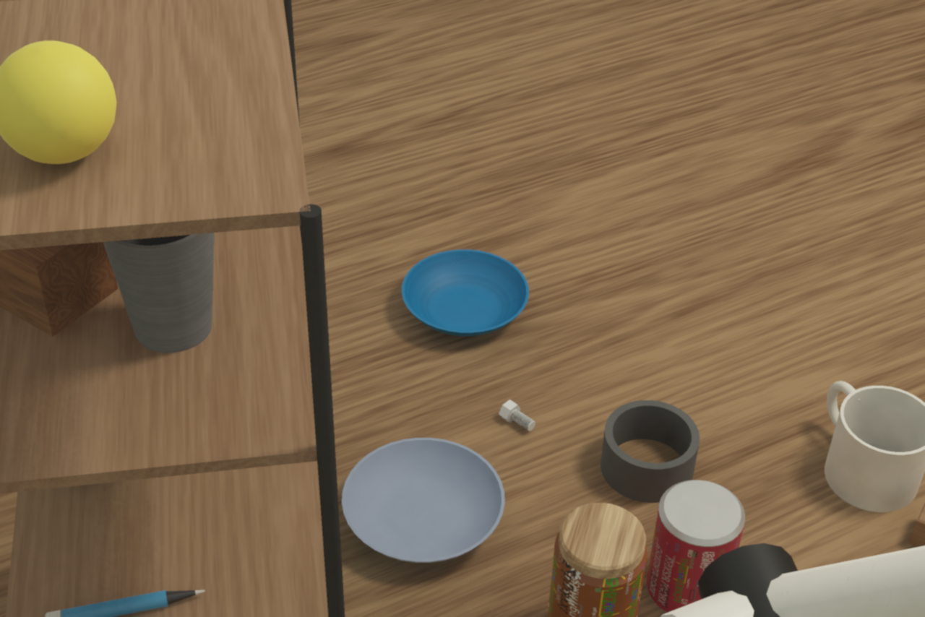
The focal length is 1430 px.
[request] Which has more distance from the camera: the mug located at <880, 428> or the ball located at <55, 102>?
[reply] the mug
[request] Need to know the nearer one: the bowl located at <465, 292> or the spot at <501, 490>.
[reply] the spot at <501, 490>
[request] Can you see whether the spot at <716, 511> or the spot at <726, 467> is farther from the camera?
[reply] the spot at <726, 467>
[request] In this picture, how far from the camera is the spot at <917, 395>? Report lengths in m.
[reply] approximately 1.49 m
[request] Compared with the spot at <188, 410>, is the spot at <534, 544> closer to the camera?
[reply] no
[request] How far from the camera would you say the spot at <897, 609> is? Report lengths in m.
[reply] approximately 0.82 m
